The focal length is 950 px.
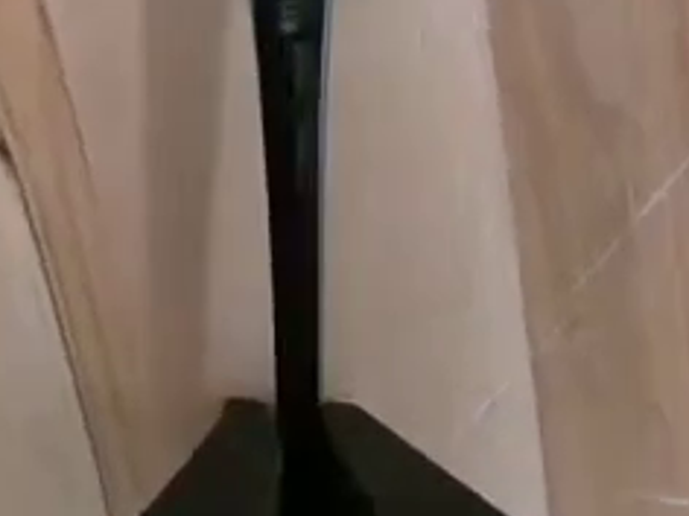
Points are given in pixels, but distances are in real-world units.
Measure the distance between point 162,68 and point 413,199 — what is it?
0.028m

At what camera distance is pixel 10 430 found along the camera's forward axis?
100 mm

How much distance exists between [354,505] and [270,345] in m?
0.024

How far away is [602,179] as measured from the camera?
0.326ft

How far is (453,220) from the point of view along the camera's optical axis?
9.9 centimetres

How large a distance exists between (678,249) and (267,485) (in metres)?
0.050

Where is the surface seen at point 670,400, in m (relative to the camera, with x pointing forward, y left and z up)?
(0.106, -0.034, -0.015)

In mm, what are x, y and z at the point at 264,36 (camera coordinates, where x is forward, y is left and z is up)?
(92, 8, 21)

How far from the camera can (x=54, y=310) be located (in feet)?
0.319

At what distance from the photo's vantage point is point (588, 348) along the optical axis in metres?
0.104

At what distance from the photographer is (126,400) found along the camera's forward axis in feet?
0.330

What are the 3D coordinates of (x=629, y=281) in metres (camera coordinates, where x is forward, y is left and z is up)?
(0.102, -0.029, -0.002)

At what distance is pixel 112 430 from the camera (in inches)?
3.99

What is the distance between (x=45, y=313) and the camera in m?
0.097

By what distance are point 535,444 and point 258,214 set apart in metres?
0.039

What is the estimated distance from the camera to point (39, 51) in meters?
0.090
